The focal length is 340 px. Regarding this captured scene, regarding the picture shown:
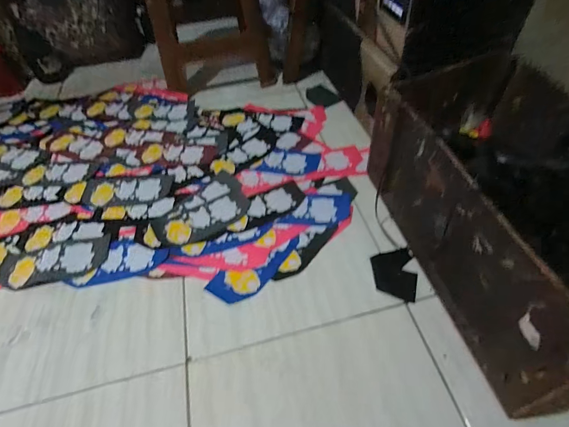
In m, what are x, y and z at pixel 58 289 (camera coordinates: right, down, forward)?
(-0.452, 0.152, 0.710)

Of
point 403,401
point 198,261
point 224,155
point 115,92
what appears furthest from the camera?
point 115,92

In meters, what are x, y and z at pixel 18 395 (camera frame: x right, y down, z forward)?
(-0.436, 0.299, 0.585)

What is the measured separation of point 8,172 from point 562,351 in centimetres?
126.0

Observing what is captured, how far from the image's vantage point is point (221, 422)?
1.730 feet

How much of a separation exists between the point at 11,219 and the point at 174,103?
54.9 centimetres

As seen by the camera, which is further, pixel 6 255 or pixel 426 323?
pixel 6 255

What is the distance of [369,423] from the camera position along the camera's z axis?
50.3 centimetres

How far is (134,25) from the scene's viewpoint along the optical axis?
1.37 meters

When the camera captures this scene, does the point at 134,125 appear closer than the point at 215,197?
No

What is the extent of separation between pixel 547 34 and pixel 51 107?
139.3cm

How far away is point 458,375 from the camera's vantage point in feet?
1.76

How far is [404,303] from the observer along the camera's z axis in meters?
0.62

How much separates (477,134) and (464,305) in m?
0.44

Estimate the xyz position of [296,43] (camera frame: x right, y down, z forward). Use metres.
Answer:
(0.039, -0.544, 1.094)

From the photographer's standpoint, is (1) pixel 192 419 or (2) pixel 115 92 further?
(2) pixel 115 92

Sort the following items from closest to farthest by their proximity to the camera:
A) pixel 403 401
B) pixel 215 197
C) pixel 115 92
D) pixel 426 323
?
pixel 403 401 → pixel 426 323 → pixel 215 197 → pixel 115 92

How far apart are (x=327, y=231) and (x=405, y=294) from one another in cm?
20.7

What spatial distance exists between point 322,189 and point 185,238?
336 mm

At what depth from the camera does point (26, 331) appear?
657 mm

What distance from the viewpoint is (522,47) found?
2.332 feet

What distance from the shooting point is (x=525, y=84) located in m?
0.69

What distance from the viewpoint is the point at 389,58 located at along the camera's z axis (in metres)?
0.73
